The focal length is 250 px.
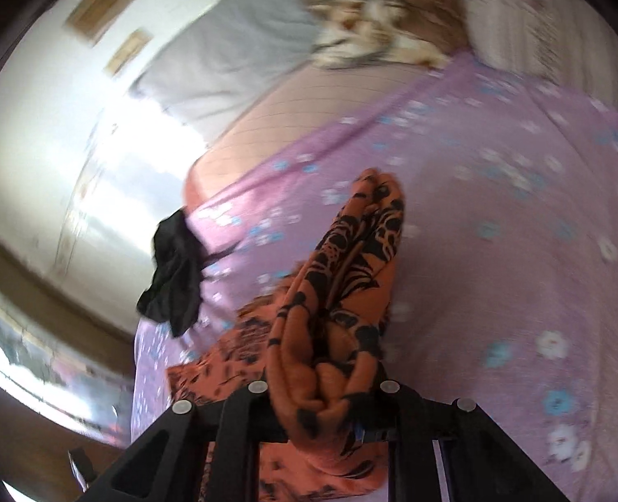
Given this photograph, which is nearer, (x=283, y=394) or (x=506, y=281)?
(x=283, y=394)

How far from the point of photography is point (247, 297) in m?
0.417

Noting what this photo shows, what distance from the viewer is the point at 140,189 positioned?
0.750 m

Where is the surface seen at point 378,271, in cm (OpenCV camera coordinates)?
(3.3, 1.0, 11.7)

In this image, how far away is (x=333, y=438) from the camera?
0.059m

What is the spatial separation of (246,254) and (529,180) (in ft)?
1.596

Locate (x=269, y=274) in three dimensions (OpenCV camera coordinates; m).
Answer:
(-0.066, 0.038, 0.415)

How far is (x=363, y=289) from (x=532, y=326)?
154mm

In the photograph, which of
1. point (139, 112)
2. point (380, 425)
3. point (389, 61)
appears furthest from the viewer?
point (139, 112)

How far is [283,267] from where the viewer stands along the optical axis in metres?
0.402

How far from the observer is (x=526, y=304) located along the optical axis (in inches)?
5.70

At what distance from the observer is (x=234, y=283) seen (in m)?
0.472

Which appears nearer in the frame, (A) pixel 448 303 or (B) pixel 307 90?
(A) pixel 448 303

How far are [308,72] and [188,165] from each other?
499 mm

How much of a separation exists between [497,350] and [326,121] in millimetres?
487

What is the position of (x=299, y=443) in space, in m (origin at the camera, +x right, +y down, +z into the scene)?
(-0.004, 0.056, 0.058)

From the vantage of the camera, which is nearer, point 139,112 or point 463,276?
point 463,276

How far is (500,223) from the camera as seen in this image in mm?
200

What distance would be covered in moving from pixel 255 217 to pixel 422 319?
443mm

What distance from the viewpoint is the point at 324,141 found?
1.573 ft

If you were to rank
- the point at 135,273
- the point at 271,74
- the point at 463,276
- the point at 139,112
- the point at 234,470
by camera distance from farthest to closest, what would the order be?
the point at 135,273
the point at 139,112
the point at 271,74
the point at 463,276
the point at 234,470

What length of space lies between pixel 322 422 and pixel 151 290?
684mm

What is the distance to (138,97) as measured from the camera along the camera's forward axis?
56.5cm
